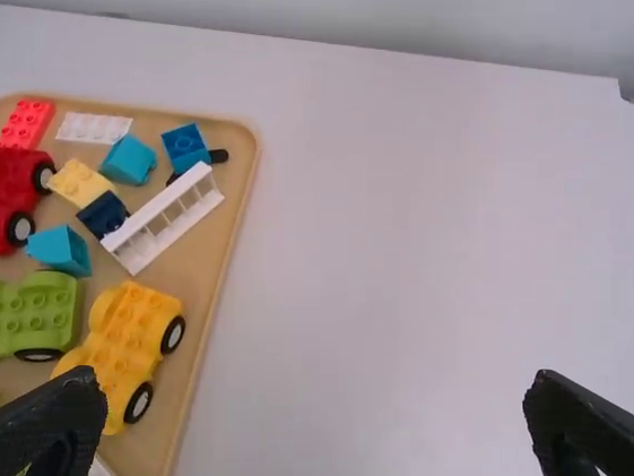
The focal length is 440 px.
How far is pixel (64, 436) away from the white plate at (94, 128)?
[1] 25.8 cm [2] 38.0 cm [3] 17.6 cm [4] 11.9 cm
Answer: 2
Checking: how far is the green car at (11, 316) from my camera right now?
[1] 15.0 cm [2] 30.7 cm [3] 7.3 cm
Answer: 2
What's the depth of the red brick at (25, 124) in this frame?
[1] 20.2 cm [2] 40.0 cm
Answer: 2
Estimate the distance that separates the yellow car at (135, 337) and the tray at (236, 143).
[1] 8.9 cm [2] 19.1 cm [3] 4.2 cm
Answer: 2
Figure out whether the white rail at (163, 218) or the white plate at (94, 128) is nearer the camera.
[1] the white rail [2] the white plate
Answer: 1
